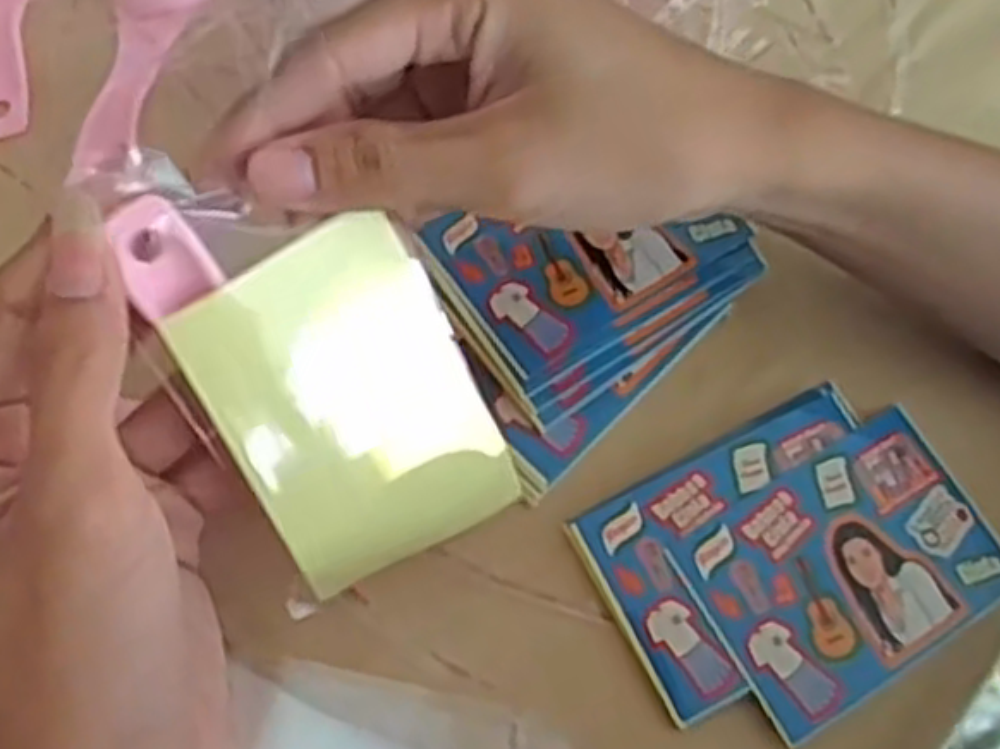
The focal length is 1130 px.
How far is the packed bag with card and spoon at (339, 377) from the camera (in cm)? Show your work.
Edges: (134, 159), (382, 568)
Real size across the view ≈ 11.6 cm
Apparent size = √((382 − 134)² + (568 − 159)²) = 478 px
Distance from the camera = focal length × real size / apparent size = 1130 × 11.6 / 478 = 27.4 cm
